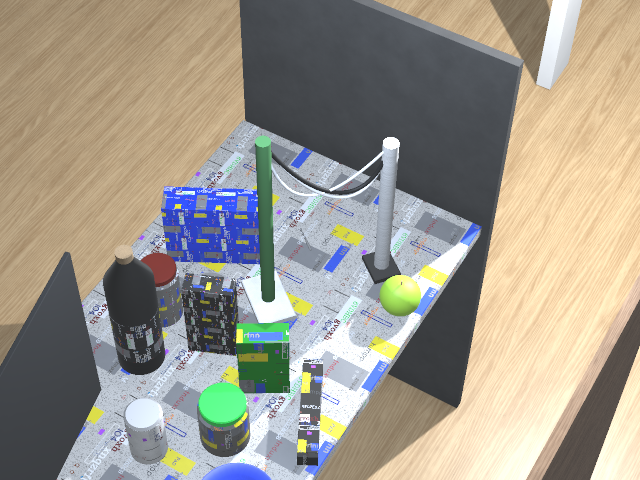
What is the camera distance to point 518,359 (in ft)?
10.62

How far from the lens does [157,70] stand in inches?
152.89

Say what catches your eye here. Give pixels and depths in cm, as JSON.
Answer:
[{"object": "jar", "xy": [223, 419], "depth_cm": 214.7}]

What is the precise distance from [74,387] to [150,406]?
181 mm

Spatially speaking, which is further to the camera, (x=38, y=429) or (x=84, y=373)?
(x=84, y=373)

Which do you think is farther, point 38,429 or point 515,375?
point 515,375

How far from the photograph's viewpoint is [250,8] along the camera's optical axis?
99.21 inches

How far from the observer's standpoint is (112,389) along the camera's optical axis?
7.602 feet

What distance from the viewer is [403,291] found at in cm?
237.5

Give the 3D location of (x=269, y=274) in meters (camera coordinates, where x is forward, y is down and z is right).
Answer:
(2.357, 0.064, -0.094)

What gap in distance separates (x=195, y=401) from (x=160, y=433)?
0.15 meters

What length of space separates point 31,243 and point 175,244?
1.12 m

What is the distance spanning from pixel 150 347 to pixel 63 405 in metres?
0.32

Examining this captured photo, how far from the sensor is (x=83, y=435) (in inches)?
88.85

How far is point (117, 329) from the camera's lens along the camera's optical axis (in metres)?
2.24

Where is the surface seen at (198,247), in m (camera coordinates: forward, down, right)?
(2.465, 0.015, -0.236)

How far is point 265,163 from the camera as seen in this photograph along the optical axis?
2118 millimetres

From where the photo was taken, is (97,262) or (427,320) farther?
(97,262)
